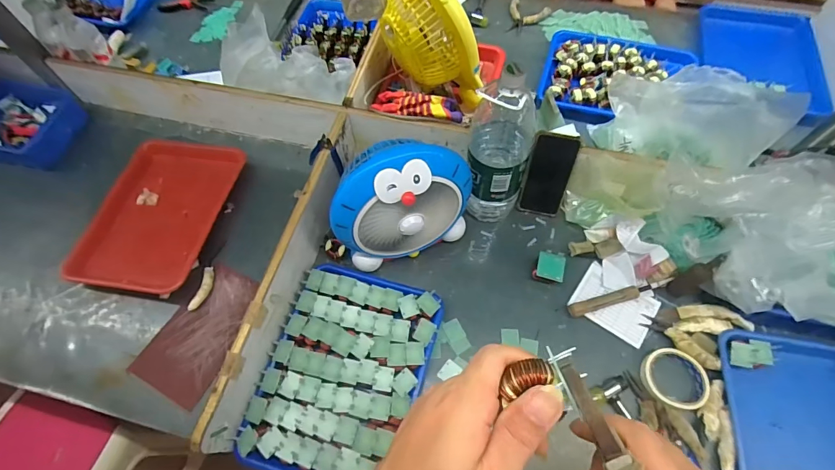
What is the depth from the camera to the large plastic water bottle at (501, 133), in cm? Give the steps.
Opposite edges: (516, 65), (484, 222)
True span across the line of sight ≈ 26.8 cm
Span in pixels = sqrt((516 - 484)^2 + (222 - 65)^2) = 160 px
Focal length ≈ 410 px
Distance = focal length * true span / span in pixels = 410 * 26.8 / 160 = 68.7 cm
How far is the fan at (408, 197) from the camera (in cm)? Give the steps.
Opposite edges: (329, 206), (466, 206)
True span across the line of sight ≈ 22.8 cm
Span in pixels = 466 - 329 = 137 px
Distance = focal length * true span / span in pixels = 410 * 22.8 / 137 = 68.2 cm
